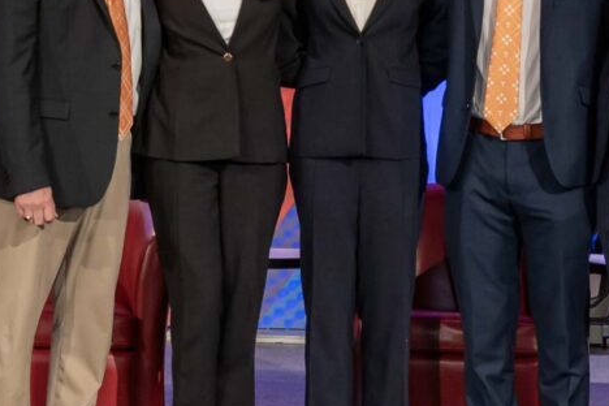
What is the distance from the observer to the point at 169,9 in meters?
3.52

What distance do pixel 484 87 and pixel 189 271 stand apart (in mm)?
807

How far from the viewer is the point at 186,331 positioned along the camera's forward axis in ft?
11.7

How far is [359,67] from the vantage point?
11.5 ft

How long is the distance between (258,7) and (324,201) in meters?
0.48

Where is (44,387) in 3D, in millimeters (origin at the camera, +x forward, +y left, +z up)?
(3948, 662, -468)

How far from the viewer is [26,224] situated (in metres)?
3.48

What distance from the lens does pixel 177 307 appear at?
359cm

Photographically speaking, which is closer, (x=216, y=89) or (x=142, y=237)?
(x=216, y=89)

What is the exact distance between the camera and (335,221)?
140 inches

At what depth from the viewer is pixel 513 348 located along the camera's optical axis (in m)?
3.71

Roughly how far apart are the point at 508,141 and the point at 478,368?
0.56 metres

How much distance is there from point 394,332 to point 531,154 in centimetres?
53

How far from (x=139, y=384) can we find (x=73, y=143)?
2.57 ft

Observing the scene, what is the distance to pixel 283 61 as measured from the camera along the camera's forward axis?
3592 millimetres

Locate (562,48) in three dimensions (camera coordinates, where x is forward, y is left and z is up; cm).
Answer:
(344, -59, 35)

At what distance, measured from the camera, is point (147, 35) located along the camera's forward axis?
138 inches

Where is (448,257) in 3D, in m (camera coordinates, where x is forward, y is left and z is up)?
(3.73, -0.35, -0.13)

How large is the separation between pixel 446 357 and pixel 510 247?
1.54 ft

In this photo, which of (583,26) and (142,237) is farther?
(142,237)
